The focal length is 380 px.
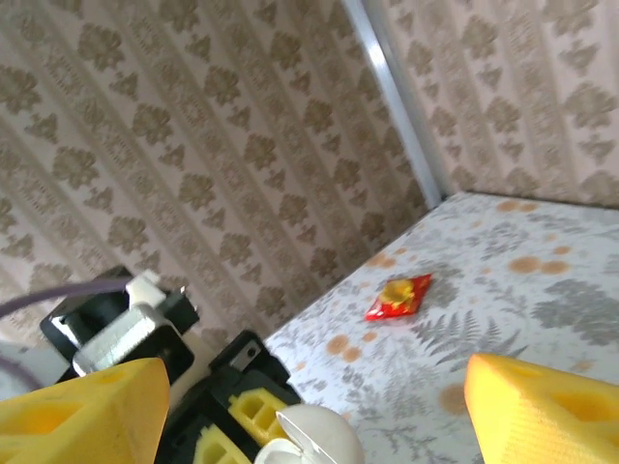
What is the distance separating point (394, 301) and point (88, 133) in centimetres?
56.2

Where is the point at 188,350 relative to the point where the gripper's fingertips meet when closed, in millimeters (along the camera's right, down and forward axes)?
(-65, 26, 101)

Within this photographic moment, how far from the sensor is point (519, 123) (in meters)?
0.627

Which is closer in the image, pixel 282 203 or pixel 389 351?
pixel 389 351

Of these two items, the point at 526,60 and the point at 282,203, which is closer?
the point at 526,60

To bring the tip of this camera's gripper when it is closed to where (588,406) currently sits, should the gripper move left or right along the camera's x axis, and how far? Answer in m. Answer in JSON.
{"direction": "right", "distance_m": 0.052}

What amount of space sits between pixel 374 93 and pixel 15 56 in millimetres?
628

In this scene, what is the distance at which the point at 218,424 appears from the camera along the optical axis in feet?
0.658

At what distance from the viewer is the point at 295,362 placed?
2.027ft

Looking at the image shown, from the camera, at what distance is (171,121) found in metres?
0.657

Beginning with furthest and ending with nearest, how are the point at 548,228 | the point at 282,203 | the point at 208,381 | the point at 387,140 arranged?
1. the point at 387,140
2. the point at 282,203
3. the point at 548,228
4. the point at 208,381

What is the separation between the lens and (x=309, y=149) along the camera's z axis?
0.770 m

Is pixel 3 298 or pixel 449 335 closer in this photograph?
pixel 449 335

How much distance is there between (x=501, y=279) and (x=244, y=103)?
531mm

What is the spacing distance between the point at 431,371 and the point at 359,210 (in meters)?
0.434

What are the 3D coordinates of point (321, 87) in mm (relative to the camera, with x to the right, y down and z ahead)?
(19, -290, 757)

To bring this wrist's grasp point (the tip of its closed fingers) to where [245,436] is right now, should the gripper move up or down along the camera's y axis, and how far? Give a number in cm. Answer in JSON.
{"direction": "down", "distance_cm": 7.1}

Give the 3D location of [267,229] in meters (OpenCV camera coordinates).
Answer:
(-0.091, -0.004, 0.764)

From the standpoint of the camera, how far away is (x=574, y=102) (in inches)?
21.05

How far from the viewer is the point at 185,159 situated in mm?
678

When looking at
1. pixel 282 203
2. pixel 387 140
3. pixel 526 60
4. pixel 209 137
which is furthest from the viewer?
pixel 387 140

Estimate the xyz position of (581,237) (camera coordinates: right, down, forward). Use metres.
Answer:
(0.391, 0.008, 0.542)

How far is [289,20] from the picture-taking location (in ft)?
2.321

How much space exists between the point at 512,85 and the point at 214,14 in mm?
516

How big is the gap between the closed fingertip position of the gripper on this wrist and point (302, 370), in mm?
531

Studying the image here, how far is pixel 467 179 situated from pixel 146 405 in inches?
32.90

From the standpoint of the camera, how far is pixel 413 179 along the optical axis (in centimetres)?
88.7
